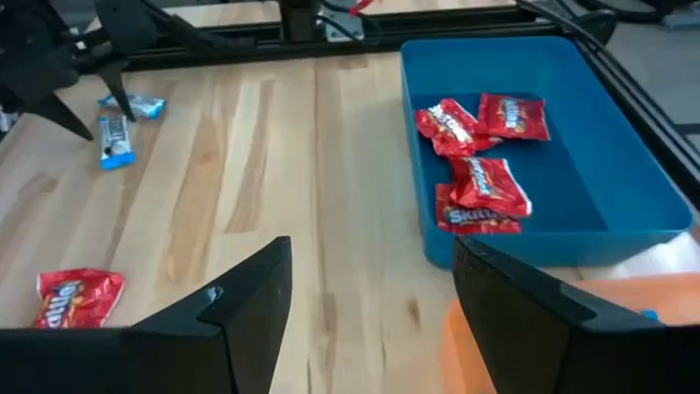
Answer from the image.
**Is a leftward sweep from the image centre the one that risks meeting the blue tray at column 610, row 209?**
no

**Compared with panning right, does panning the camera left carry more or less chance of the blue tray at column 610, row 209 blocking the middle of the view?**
less

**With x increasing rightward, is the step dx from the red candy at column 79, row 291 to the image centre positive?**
yes

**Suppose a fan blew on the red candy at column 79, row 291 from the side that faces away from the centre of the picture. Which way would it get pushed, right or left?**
right

